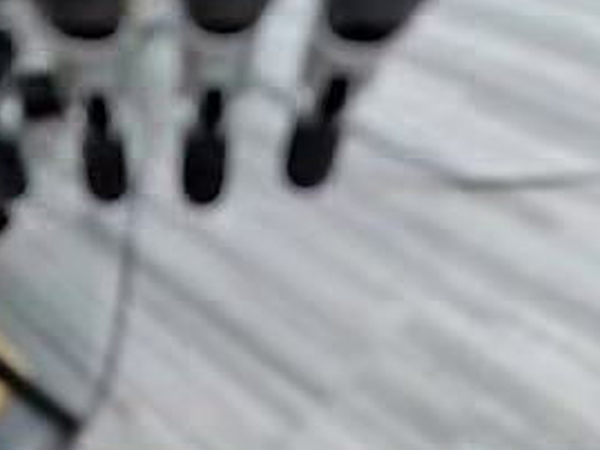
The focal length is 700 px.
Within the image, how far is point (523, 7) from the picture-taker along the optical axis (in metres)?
1.01

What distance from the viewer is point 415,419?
2.343 feet

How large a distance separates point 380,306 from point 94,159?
0.65 metres

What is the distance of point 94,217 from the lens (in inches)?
35.69

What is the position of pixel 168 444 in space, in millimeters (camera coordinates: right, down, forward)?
(-137, 233, 719)

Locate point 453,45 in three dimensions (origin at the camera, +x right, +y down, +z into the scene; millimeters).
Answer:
(188, -226, 991)

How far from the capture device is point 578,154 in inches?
34.36

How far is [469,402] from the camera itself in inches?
28.38

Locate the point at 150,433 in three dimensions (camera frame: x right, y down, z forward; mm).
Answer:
(-158, 224, 728)

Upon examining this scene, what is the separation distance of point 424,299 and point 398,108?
10.77 inches

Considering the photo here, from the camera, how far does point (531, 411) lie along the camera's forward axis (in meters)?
0.71

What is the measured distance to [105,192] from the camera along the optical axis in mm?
162

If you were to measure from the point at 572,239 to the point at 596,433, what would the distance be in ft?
0.69

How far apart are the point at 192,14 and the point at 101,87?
0.03 m

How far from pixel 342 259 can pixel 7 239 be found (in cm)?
44.7

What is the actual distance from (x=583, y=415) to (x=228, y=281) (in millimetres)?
378

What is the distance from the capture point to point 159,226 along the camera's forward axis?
2.906 feet

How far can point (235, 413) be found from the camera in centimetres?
73.2
